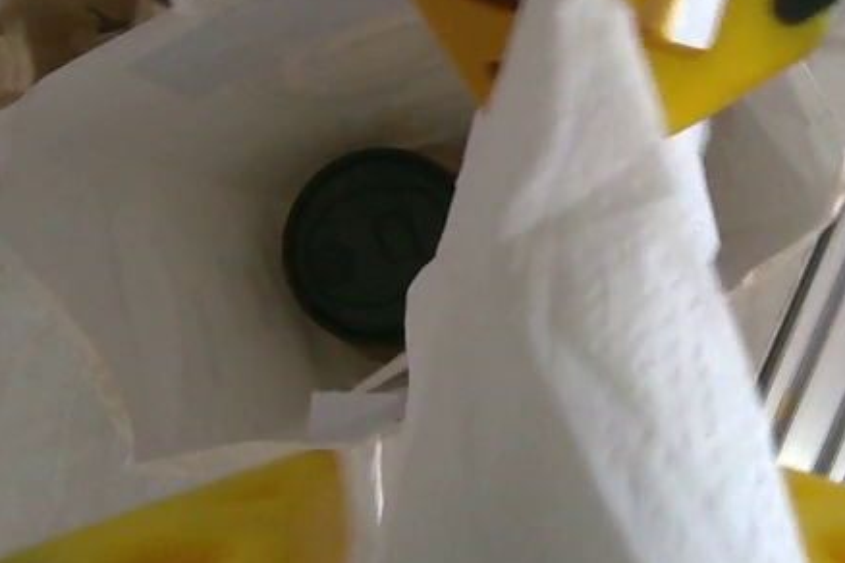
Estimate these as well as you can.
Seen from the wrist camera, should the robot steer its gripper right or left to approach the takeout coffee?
Left
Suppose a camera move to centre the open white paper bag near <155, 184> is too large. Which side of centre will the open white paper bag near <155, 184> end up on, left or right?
Right
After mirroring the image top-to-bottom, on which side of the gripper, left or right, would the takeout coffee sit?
Left
